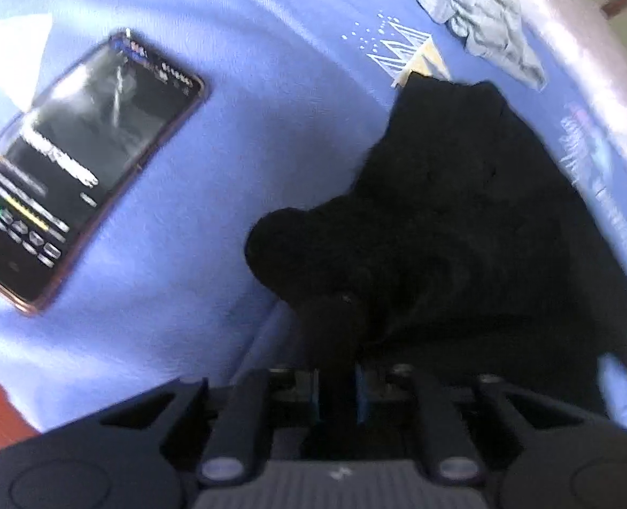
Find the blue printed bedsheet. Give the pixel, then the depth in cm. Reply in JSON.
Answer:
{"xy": [224, 23], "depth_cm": 26.3}

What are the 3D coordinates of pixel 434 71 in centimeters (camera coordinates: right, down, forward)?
(13.0, -20.1, 38.9)

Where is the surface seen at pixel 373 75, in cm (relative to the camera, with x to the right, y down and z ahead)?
(5.2, -16.2, 33.1)

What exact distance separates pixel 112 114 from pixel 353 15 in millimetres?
272

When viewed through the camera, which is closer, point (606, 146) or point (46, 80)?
point (46, 80)

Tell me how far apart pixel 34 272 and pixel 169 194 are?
0.085 m

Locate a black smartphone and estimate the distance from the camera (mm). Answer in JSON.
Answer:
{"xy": [69, 167], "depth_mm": 174}

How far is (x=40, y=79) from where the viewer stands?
0.179 m

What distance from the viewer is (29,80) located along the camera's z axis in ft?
0.574

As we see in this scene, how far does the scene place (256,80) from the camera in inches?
10.29

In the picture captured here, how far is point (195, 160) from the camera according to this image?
0.725ft

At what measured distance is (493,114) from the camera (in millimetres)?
325

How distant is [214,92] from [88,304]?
154 millimetres

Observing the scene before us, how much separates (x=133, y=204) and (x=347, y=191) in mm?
140

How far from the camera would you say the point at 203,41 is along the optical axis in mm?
249

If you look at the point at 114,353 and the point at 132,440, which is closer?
the point at 132,440

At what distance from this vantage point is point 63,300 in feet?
0.534

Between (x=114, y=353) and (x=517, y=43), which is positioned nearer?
(x=114, y=353)

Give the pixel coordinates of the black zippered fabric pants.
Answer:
[463,221]

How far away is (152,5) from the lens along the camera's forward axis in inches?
9.29
